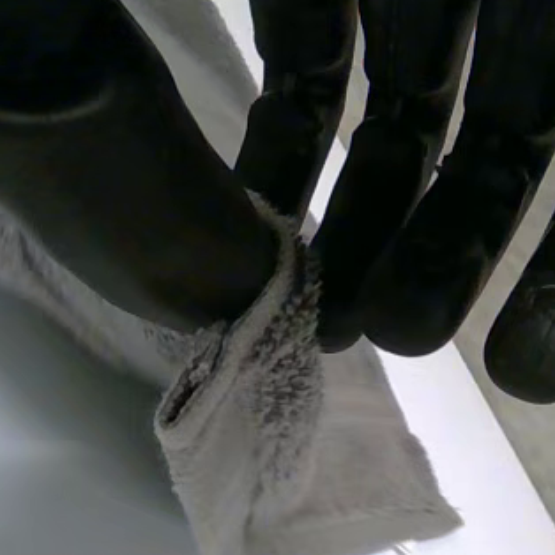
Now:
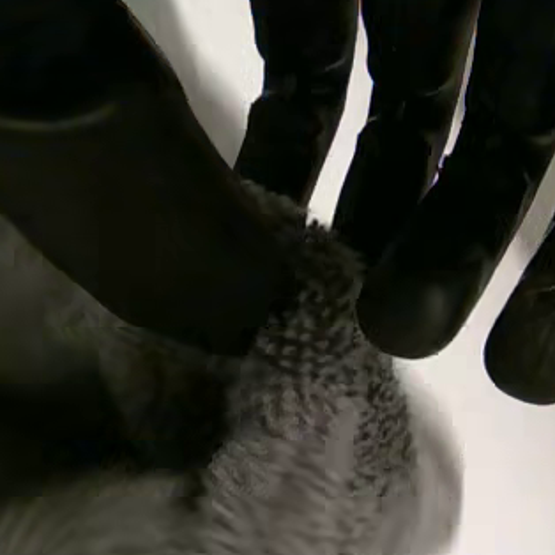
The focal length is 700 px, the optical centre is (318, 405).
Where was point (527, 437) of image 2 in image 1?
[441, 479]
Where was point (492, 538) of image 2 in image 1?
out of view
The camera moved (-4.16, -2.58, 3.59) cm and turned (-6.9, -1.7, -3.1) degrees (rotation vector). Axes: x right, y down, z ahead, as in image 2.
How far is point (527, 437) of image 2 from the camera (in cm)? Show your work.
In image 1: (441, 479)
Lens distortion: small
Corrected for the turn = (441, 479) rotated by (6.9, 1.7, 3.1) degrees = (460, 402)
Disparity in x = 460 - 527 = -67 px
Pixels from centre = 460 - 318 = 142 px
Depth = (focal length × move right - pixels from centre × move ahead) / disparity = (700 × (-4.16) - 142 × 3.59) / (-67) = (-2912 - 509.78) / (-67) = -3421.78 / (-67) = 51.1 cm
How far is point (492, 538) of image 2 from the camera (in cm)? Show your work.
In image 1: out of view, so can't triangulate
Depth ≈ 42.0 cm
